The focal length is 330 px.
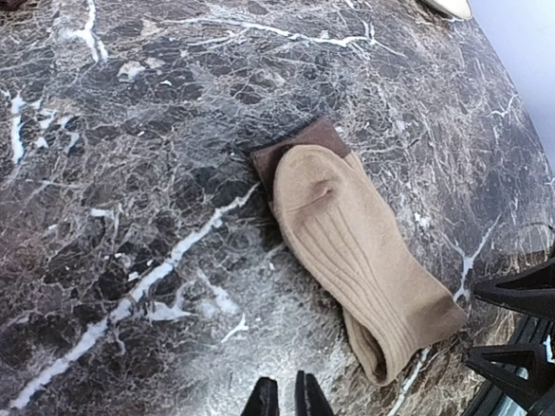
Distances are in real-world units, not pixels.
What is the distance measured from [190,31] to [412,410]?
0.298 metres

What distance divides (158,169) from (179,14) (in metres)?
0.112

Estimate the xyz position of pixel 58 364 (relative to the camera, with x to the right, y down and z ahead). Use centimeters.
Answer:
(-9.8, 6.9, 11.1)

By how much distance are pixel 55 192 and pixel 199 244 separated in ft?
0.249

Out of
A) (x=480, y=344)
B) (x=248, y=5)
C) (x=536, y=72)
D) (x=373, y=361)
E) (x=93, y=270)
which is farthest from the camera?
(x=536, y=72)

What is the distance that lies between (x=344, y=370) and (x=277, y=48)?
0.214m

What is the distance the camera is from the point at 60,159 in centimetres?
13.3

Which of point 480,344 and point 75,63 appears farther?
point 480,344

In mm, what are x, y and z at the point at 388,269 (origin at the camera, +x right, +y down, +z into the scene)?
(69, 38, 193)

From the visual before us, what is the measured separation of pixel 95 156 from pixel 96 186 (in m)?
0.015

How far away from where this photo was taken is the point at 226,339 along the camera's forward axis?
0.488 ft

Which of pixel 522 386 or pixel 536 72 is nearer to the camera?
pixel 522 386

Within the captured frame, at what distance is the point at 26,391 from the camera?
0.326ft

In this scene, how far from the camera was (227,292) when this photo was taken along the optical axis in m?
0.155

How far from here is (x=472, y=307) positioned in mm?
240

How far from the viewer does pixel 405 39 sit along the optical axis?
0.974 feet

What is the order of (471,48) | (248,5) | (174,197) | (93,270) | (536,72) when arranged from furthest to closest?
(536,72) > (471,48) > (248,5) > (174,197) > (93,270)

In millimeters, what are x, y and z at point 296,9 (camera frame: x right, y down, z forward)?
(15, -161, 232)

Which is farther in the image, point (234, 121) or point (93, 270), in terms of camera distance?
point (234, 121)

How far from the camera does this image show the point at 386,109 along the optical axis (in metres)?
0.245

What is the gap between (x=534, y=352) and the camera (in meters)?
0.155

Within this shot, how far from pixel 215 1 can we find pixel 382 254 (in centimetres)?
20.8

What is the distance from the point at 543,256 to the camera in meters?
0.343
